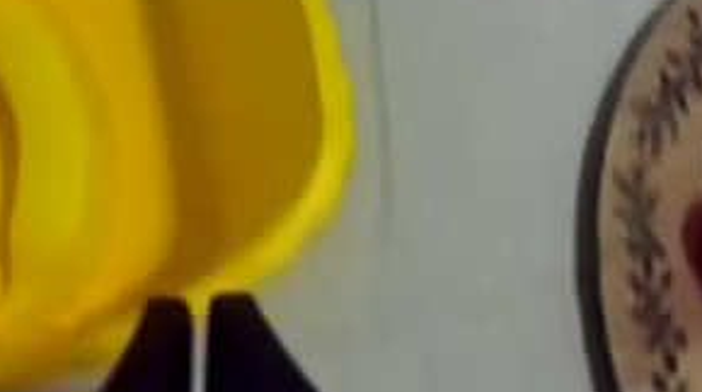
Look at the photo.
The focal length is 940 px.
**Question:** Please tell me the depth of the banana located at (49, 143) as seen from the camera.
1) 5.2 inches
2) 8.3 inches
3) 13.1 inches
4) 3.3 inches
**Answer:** 3

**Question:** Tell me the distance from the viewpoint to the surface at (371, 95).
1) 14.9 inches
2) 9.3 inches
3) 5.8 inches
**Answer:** 1

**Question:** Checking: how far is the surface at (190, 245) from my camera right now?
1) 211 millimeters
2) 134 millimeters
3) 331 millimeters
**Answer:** 3

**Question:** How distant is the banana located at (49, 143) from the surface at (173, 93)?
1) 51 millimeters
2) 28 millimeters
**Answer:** 1

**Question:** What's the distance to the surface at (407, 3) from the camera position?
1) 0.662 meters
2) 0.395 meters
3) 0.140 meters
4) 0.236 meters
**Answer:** 2

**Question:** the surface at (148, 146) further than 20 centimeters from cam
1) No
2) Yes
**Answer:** 2

